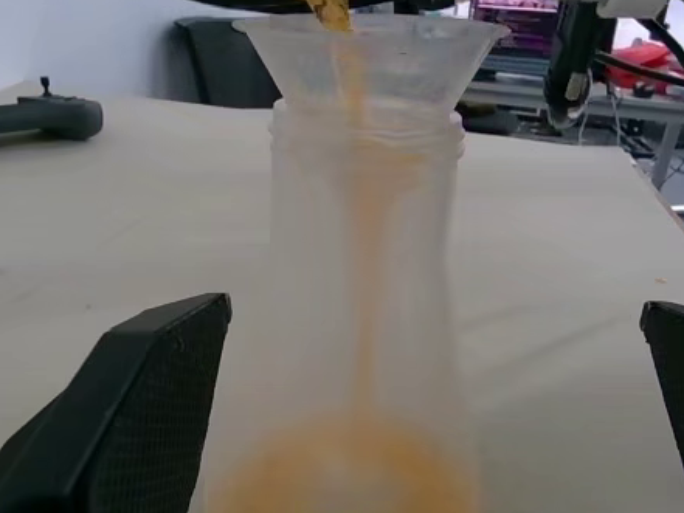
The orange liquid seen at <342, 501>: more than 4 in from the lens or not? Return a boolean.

true

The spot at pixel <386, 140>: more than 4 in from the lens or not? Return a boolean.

true

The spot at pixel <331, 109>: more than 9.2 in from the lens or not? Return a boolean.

false

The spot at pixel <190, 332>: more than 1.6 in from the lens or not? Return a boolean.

true

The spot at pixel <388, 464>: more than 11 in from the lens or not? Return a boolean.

false

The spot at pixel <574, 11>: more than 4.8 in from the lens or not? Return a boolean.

true

